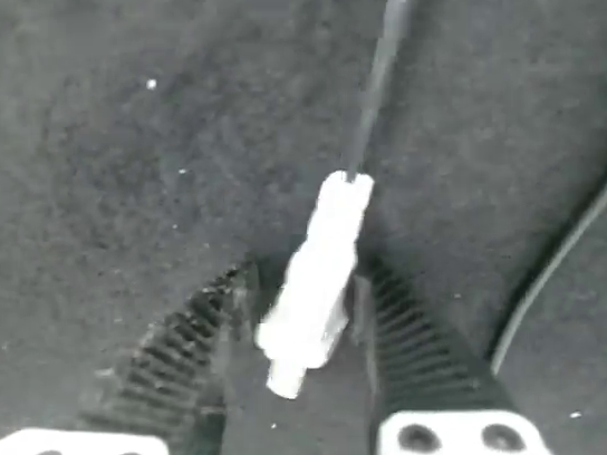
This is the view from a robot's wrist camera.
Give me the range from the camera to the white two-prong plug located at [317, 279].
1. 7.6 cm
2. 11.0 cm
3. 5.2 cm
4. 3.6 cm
2. 11.0 cm
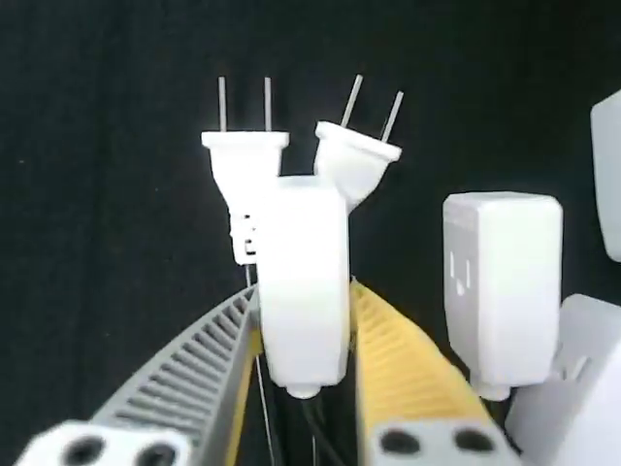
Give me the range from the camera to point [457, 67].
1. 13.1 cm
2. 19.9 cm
1. 13.1 cm
